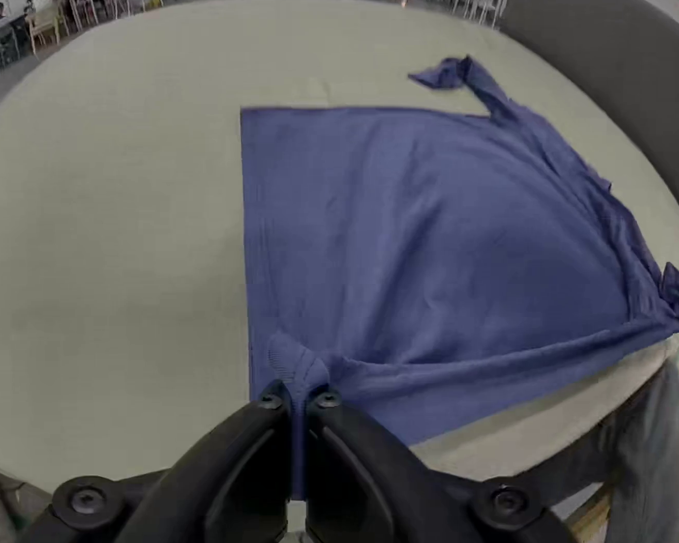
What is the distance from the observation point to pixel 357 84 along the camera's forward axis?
394 mm

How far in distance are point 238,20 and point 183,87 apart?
17.88 inches

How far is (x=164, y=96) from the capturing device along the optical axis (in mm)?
331

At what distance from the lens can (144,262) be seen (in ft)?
0.689

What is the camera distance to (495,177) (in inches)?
10.79

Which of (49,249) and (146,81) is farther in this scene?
(146,81)

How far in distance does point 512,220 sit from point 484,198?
0.038 metres

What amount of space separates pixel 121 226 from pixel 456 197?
1.077 feet

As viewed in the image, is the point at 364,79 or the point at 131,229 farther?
the point at 364,79

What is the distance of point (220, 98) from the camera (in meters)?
0.335

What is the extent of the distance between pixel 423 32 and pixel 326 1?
1.368 ft

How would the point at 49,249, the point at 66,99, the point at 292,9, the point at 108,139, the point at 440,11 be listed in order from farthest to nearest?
the point at 440,11 > the point at 292,9 > the point at 66,99 > the point at 108,139 > the point at 49,249

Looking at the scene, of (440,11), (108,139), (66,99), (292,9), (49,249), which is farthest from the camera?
(440,11)

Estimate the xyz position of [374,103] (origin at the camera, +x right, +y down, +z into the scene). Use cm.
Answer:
(5.5, -23.1, 36.6)

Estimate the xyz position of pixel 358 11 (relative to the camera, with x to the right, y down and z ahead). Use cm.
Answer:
(10.2, -84.7, 71.9)

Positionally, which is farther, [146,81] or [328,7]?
[328,7]

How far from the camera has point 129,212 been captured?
226 mm

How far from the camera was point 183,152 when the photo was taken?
27.2 cm

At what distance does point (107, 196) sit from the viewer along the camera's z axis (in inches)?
9.06

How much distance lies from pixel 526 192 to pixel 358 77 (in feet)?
1.012

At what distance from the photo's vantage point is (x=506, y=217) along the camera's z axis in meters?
0.277

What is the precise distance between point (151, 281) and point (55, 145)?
0.320 m

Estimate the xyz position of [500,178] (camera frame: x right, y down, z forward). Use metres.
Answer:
(0.176, -0.095, 0.280)
